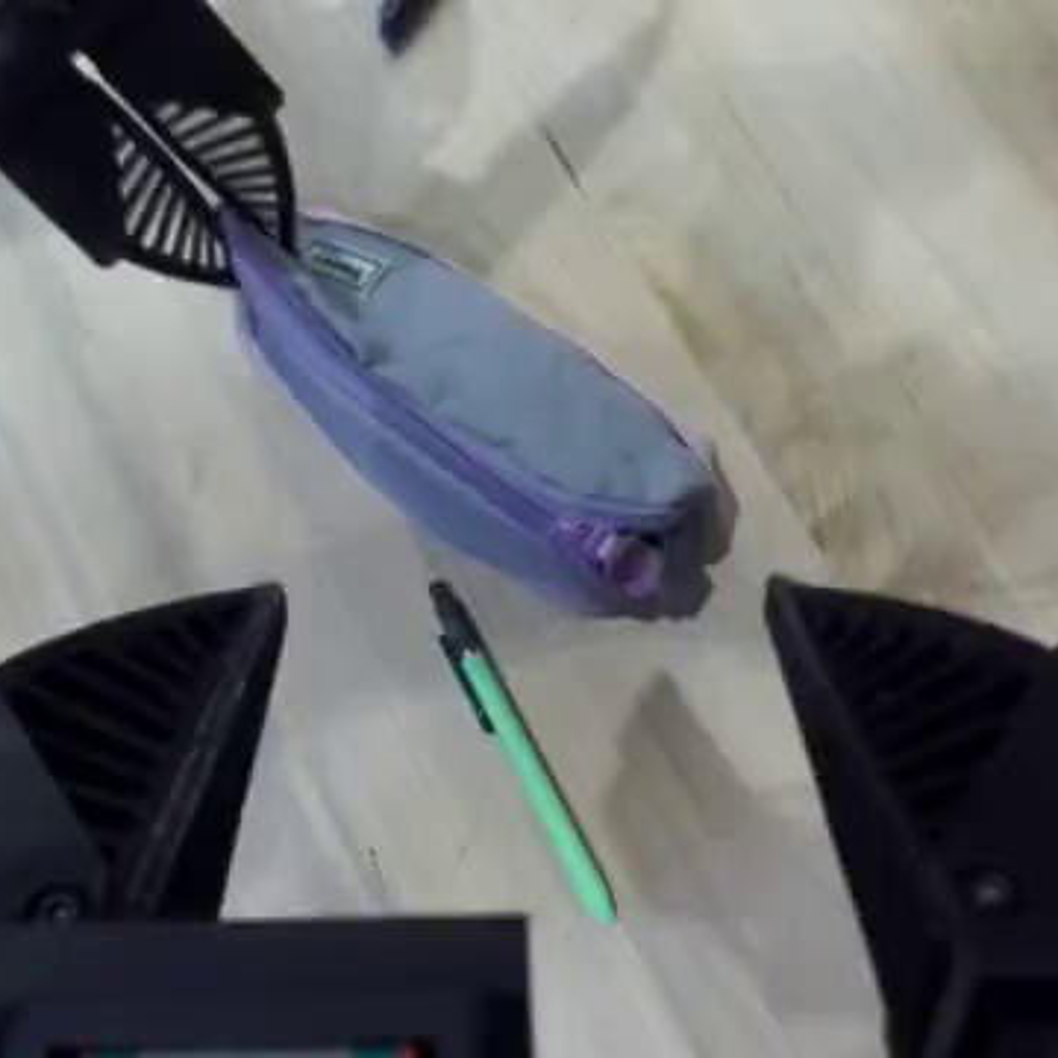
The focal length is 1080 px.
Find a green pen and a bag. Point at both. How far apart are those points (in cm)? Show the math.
Green pen: pixel (462, 648), depth ≈ 42.9 cm
Bag: pixel (521, 454), depth ≈ 34.4 cm
Offset across the image ≈ 7.6 cm
Depth offset = 42.9 - 34.4 = 8.5 cm
Distance = √(offset across the image² + depth offset²) = √(7.6² + 8.5²) = 11.4 cm
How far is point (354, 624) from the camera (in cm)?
45.5
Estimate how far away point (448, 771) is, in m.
0.435
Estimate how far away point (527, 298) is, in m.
0.443
